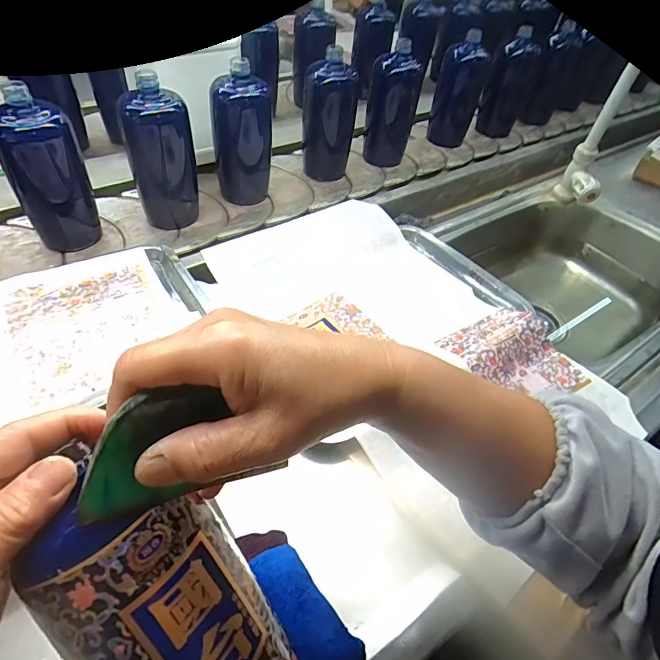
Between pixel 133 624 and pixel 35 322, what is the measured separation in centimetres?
38.9

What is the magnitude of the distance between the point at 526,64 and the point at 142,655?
1.09 meters

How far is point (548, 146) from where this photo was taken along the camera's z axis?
922 millimetres

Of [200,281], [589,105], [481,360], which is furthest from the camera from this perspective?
[589,105]

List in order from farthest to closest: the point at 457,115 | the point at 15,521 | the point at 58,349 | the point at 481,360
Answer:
the point at 457,115, the point at 481,360, the point at 58,349, the point at 15,521

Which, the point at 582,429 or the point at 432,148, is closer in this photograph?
the point at 582,429

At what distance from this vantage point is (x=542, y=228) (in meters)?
0.86

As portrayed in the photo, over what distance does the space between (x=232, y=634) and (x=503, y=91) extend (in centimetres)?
105.0

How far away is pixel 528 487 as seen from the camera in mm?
228

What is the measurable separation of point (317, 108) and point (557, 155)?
54.5 cm

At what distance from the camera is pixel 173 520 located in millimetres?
202

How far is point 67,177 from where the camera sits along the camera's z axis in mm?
536

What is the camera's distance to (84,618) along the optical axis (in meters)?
0.18

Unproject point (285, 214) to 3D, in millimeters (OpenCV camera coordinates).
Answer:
(-68, -175, 674)

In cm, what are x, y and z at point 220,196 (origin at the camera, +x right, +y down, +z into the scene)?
(-17.3, -21.0, 70.1)

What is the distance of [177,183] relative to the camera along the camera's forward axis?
0.60 m

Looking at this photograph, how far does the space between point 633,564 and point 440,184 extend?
2.155ft

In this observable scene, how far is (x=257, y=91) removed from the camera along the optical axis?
23.69 inches

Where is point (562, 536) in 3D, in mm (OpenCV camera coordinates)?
(117, 104, 223)

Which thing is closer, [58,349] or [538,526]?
[538,526]

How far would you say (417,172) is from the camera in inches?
31.63
